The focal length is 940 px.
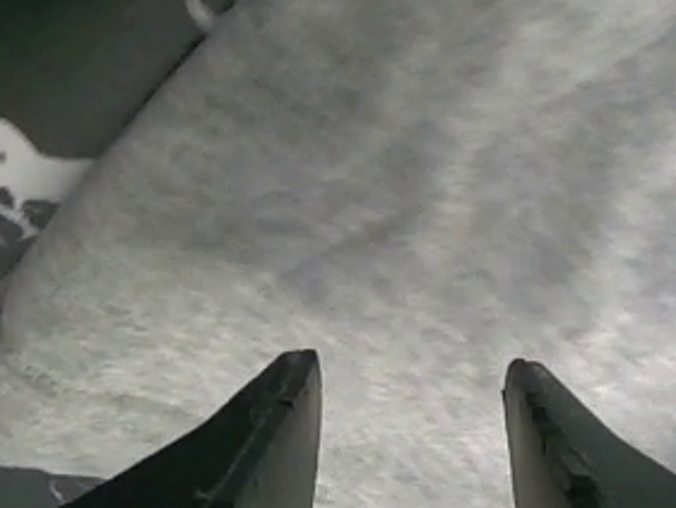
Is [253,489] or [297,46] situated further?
[297,46]

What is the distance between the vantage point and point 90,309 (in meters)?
0.170

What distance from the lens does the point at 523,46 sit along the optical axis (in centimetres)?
13.4

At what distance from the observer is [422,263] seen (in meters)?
0.162

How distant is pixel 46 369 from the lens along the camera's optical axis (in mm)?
175

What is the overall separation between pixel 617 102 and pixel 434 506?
0.104 meters

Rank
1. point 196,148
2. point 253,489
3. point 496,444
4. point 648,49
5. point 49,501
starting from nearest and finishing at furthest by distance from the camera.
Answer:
point 253,489 → point 648,49 → point 196,148 → point 496,444 → point 49,501

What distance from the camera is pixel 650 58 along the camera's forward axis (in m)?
0.130

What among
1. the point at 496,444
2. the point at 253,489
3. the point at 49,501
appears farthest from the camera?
the point at 49,501

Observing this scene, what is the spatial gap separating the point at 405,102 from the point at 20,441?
0.100 metres

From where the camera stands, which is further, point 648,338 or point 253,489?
point 648,338

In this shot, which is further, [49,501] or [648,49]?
[49,501]

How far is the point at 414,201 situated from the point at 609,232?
3.2 centimetres

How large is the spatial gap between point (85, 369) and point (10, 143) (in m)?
0.042

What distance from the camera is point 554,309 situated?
0.162m

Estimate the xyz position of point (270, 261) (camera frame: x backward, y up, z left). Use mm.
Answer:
(-166, -1, 11)

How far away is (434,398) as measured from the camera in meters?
0.181

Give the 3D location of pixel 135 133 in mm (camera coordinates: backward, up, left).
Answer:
(-157, 20, 33)

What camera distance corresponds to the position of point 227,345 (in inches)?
6.94

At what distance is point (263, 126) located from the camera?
0.150 meters

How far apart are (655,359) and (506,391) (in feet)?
0.090

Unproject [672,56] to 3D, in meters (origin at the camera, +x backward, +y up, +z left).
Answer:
(-0.129, 0.028, -0.047)

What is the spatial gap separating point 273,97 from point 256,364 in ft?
0.182
